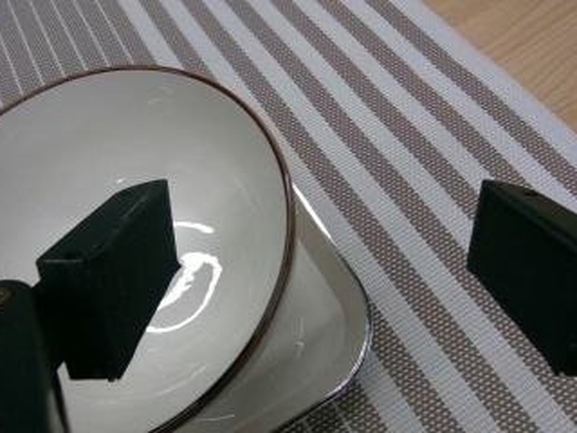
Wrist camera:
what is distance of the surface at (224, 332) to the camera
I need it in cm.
15.6

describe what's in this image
A white bowl or dish with a brown rim sits on top of a pale rectangular tray on a striped woven mat, with dark gripper fingers at both sides and a bit of wood surface in the top right corner.

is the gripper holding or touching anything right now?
Nothing clearly held; the jaws are open.

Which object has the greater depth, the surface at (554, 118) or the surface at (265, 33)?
surface at (265, 33)

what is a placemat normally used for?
It protects the table surface from spills, scratches and heat under dishes.

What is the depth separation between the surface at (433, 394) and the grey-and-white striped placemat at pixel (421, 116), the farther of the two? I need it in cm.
5.1

